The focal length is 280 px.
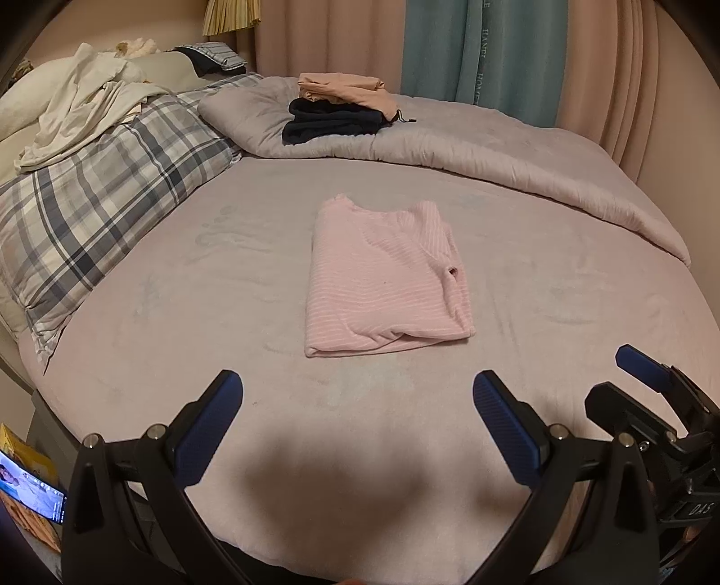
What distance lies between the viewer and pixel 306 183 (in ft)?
1.80

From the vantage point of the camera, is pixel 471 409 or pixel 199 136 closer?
pixel 471 409

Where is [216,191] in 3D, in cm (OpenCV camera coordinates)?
(-31.3, -23.1, 54.3)

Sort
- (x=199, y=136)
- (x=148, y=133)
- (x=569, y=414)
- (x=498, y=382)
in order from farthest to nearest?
(x=199, y=136) > (x=148, y=133) > (x=569, y=414) > (x=498, y=382)

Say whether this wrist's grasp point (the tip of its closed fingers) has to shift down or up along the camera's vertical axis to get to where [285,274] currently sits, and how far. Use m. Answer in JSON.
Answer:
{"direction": "up", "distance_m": 0.059}

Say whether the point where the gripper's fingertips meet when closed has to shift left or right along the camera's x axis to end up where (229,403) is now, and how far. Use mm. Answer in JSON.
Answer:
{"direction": "left", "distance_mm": 48}

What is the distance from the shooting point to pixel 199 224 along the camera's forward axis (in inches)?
17.71

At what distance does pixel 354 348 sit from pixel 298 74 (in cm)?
133.2

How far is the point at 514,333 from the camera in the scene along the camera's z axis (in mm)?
292

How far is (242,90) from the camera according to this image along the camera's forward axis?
2.004 feet

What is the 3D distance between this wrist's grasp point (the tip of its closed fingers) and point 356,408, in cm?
12.5

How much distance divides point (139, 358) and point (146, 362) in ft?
0.05

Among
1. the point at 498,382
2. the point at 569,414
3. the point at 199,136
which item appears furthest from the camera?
the point at 199,136

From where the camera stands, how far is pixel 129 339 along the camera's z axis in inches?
10.64

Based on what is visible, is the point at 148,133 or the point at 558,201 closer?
the point at 148,133

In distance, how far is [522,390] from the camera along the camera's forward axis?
0.786ft

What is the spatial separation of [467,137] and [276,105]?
56.7cm

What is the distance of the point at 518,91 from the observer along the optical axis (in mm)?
903

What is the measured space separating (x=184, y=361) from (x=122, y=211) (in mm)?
346

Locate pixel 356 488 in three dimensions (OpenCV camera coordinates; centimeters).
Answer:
(0.0, 15.6, 18.4)

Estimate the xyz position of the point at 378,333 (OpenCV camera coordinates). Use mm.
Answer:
(22, 38, 268)

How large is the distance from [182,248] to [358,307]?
32.8cm

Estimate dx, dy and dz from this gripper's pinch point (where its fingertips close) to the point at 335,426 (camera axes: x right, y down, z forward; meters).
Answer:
(-0.018, 0.081, 0.093)

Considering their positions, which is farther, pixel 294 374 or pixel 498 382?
pixel 294 374

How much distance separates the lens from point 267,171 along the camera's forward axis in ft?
1.97

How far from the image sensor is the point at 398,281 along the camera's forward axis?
0.31 m

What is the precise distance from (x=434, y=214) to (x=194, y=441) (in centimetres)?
37.2
